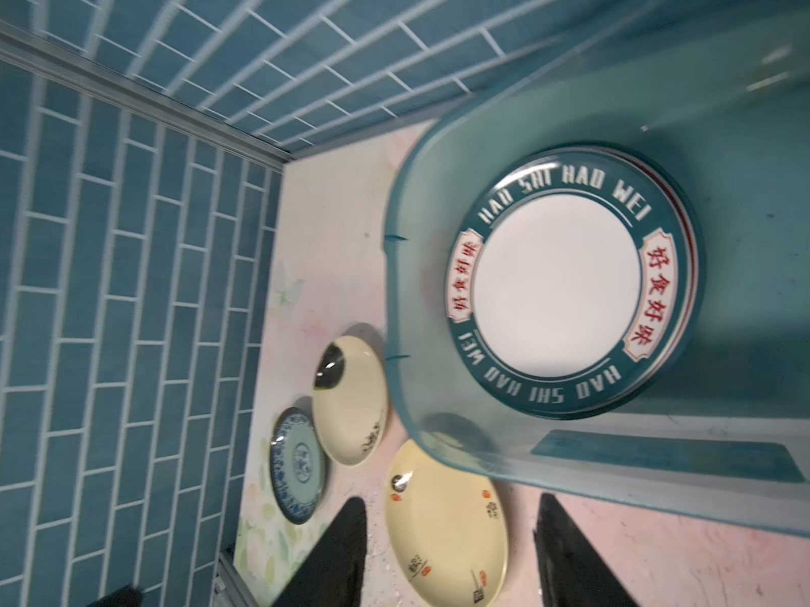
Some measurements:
how far forward must the claw go to be level with the pale yellow lettered plate at (444, 515)
Answer in inches. Round it. Number only.
=> 6
How far is the pale yellow lettered plate at (444, 515) from the tool's pointing line, up or down, in the wrist camera image, in inches? Round it. Number only. Count up as positive.
=> -9
